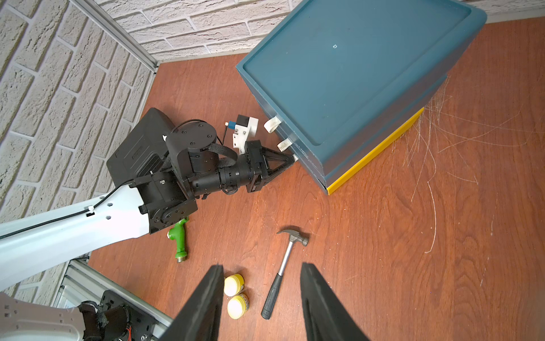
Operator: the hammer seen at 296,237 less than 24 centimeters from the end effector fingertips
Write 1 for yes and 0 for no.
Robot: 0
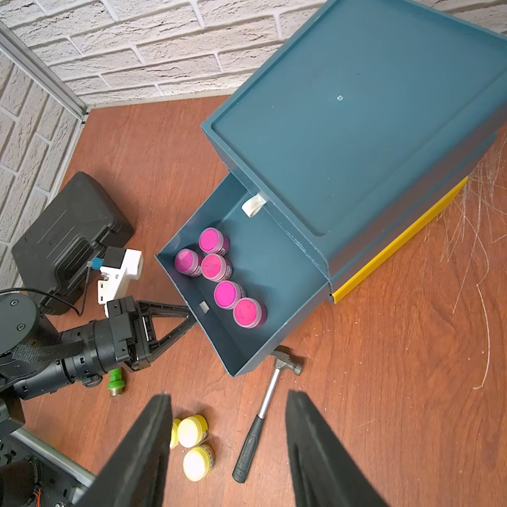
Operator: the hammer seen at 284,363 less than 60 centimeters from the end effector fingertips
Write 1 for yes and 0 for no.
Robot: 1
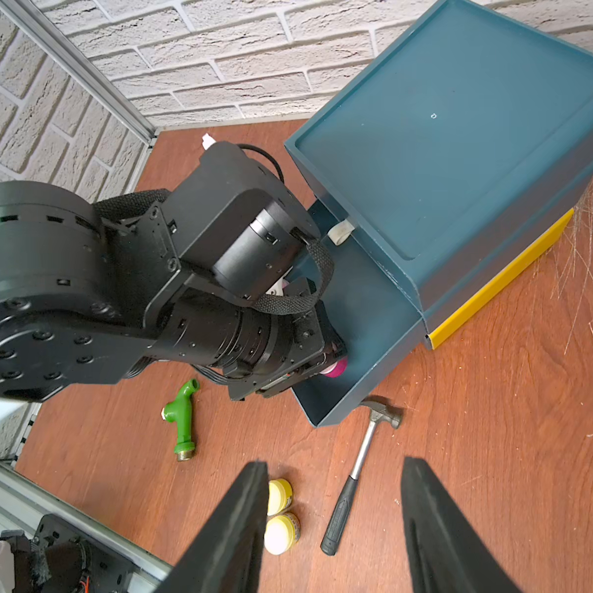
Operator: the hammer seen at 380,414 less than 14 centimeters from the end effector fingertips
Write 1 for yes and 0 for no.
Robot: 0
